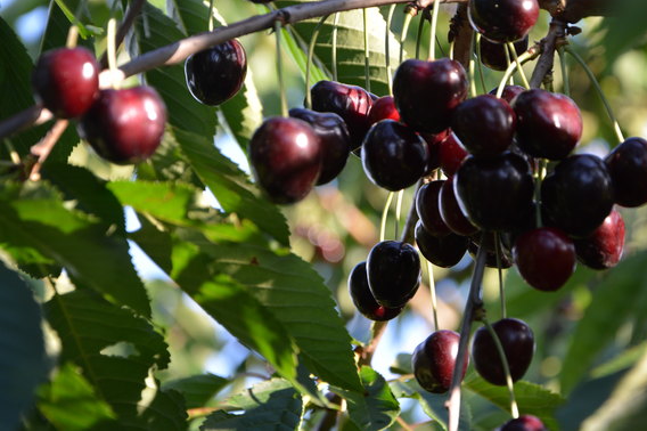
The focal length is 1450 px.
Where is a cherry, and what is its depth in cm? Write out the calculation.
Location: (124, 124)
Endpoints: (81, 137), (166, 111)
Size in the image = sqrt((166 - 81)^2 + (137 - 111)^2) = 89 px
Actual size: about 2.2 cm
Distance = focal length * actual size / size in the image = 1450 * 2.2 / 89 = 35.8 cm
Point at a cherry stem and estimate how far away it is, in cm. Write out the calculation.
Location: (599, 92)
Endpoints: (570, 47), (624, 140)
Size in the image = sqrt((624 - 570)^2 + (140 - 47)^2) = 108 px
Actual size: about 3.2 cm
Distance = focal length * actual size / size in the image = 1450 * 3.2 / 108 = 43.0 cm
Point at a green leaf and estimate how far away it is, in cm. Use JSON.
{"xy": [347, 27], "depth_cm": 50.2}
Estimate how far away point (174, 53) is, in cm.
36.5
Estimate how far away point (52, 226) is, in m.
0.357
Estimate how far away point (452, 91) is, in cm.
39.2
